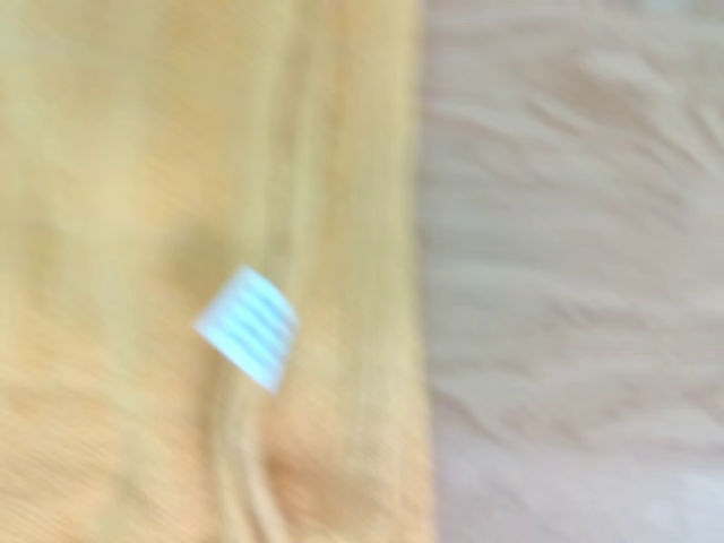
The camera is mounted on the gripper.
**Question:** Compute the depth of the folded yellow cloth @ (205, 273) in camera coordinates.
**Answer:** Approximately 23.4 centimeters

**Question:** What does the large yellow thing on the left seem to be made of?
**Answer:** It seems to be made of fabric.

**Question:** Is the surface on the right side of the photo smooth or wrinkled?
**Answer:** Wrinkled

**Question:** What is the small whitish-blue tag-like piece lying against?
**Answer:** The yellow cloth

